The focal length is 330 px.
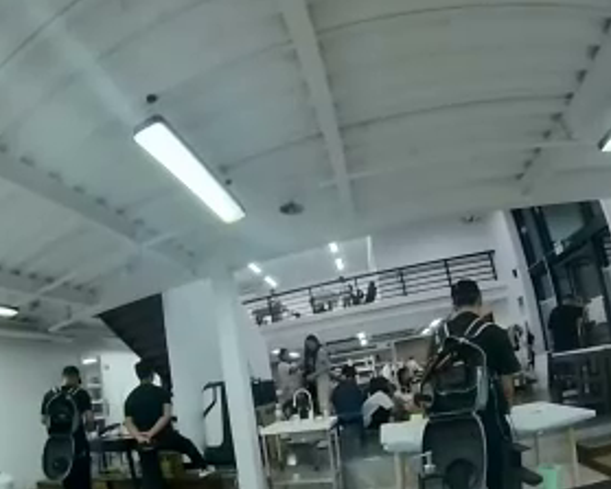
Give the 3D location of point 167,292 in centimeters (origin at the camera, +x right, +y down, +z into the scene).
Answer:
(-186.7, 57.9, 428.9)

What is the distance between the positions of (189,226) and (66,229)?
1218mm

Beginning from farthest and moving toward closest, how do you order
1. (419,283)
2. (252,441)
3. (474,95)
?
(419,283) > (252,441) > (474,95)

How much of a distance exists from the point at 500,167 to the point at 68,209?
13.109ft

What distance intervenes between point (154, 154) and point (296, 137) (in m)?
1.102

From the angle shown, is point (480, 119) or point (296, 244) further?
point (296, 244)

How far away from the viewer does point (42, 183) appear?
2.156m

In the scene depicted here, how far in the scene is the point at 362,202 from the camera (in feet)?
12.368

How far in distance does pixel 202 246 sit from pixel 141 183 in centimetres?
138.3

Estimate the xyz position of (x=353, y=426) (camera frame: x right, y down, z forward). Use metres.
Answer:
(0.730, 2.386, 4.035)

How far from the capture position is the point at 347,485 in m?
2.890

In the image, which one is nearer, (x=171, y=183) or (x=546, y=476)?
(x=546, y=476)

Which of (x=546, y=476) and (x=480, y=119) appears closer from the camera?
(x=546, y=476)

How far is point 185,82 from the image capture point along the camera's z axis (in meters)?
1.980

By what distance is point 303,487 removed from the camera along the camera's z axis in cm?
309.2

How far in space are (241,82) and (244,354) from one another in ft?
9.010

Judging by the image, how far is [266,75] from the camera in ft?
6.880

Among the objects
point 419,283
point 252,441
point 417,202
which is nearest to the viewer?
point 252,441

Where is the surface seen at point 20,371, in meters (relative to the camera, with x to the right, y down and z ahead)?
(-4.490, 1.650, 3.822)

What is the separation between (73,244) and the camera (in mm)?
3109

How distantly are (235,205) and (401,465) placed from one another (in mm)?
2278

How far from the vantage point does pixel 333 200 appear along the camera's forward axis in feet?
11.853

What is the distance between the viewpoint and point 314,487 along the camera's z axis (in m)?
3.058
